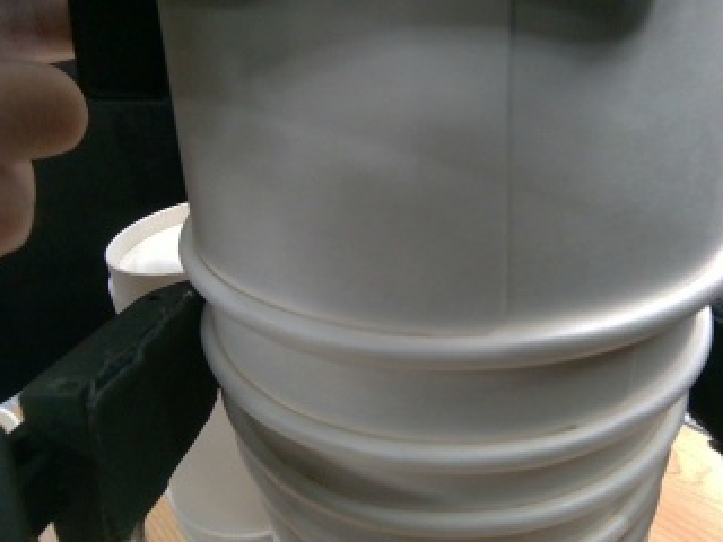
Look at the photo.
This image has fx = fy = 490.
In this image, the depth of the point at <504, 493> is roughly 60 millimeters.
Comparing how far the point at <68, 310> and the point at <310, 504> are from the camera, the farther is the point at <68, 310>.
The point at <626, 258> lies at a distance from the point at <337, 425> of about 39 millimeters.
